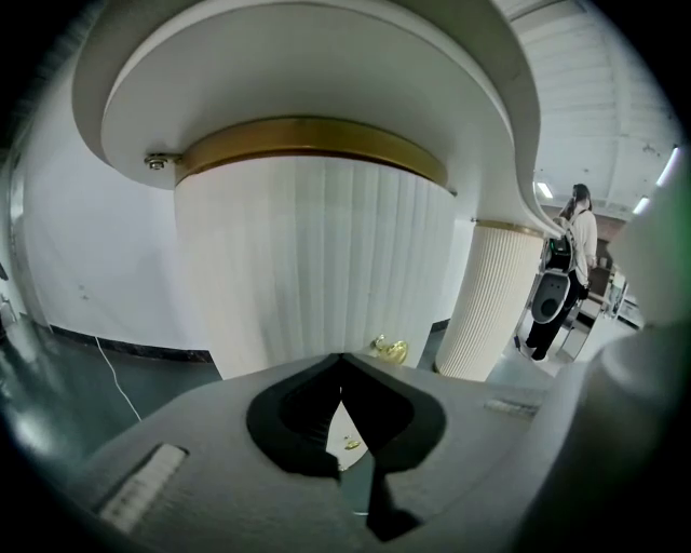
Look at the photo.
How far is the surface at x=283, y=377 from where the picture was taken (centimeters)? 7.8 centimeters
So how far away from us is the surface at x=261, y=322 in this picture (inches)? 3.6 inches
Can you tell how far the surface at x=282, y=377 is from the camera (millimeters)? 78 millimeters
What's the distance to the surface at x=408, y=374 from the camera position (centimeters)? 7.4 centimeters
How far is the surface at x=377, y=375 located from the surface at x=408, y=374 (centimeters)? 1.7 centimeters
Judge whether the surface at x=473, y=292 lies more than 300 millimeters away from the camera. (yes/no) yes
